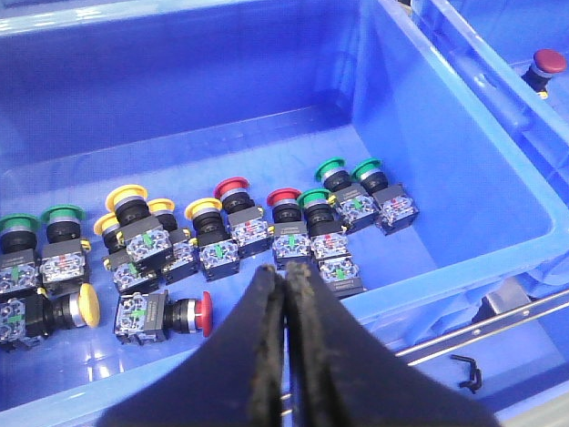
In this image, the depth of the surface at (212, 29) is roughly 42cm.
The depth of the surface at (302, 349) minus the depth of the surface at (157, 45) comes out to -33cm.
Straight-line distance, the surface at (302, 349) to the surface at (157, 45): 40cm.
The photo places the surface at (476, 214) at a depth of 37cm.
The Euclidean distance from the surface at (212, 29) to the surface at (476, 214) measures 29cm.
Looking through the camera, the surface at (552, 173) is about 36cm away.
